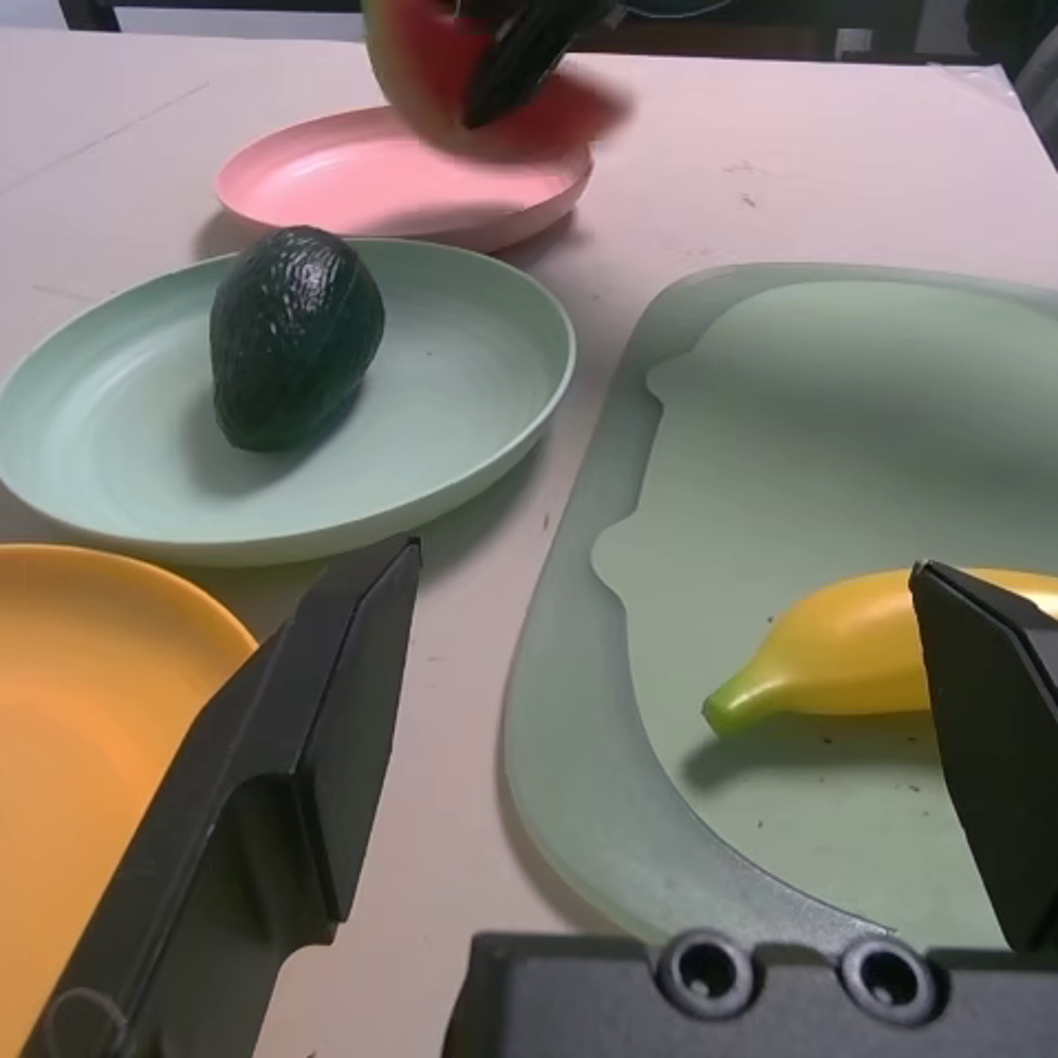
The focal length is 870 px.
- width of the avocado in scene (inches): 2.2
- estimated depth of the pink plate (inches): 19.1
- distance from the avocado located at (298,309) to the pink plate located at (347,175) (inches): 9.4
